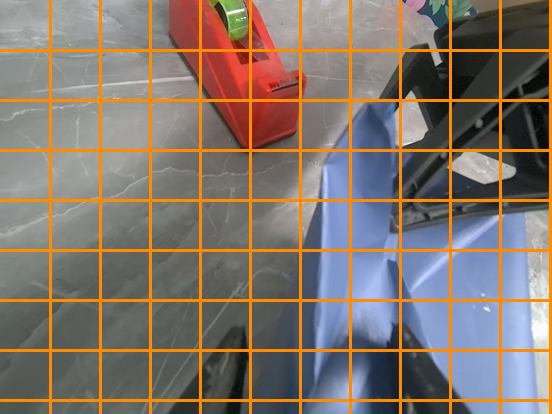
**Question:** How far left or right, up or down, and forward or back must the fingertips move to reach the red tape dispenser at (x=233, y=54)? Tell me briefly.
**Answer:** You'd move 68 millimetres to the left, 57 millimetres up and 201 millimetres forward.

